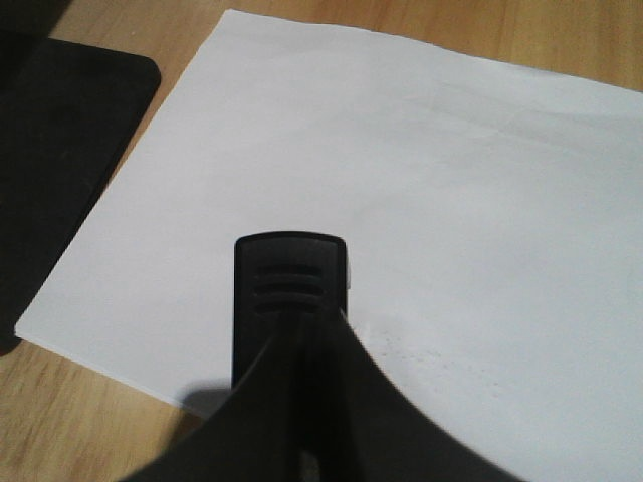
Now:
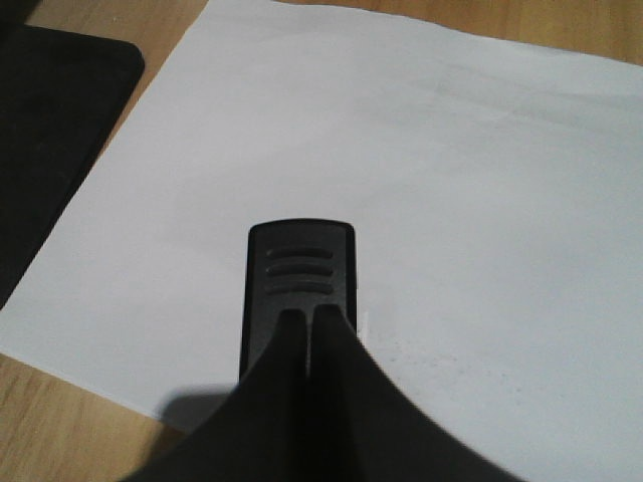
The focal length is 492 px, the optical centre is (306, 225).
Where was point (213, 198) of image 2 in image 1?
[224, 205]
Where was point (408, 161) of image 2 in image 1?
[403, 174]
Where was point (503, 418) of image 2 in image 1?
[481, 409]
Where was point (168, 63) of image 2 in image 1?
[183, 77]
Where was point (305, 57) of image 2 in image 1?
[311, 74]
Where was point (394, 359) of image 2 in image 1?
[385, 355]
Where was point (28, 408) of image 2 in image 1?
[57, 392]
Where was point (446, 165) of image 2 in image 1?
[438, 178]
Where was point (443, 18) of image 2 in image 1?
[440, 39]
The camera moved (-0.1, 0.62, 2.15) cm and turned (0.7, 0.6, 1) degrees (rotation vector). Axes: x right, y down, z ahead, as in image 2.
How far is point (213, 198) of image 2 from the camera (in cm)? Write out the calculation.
Same point in image 1: (224, 205)
Lens distortion: small
Without the rotation = (224, 205) rotated by (-0.7, -0.6, -1) degrees = (218, 212)
Parallax in y = 212 - 198 = 14 px
Pixels from centre = 212 - 225 = -13 px
Depth = (focal length × move down - pixels from centre × move ahead) / parallax = (492 × 0.62 - (-13) × 2.15) / 14 = (305.04 - (-27.95)) / 14 = 332.99 / 14 = 23.8 cm
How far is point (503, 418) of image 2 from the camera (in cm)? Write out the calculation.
Same point in image 1: (481, 409)
Lens distortion: small
Without the rotation = (481, 409) rotated by (-0.7, -0.6, -1) degrees = (479, 412)
Parallax in x = 479 - 503 = -24 px
Pixels from centre = 479 - 306 = 173 px
Depth = (focal length × move right - pixels from centre × move ahead) / parallax = (492 × (-0.1) - 173 × 2.15) / (-24) = (-49.2 - 371.95) / (-24) = -421.15 / (-24) = 17.5 cm
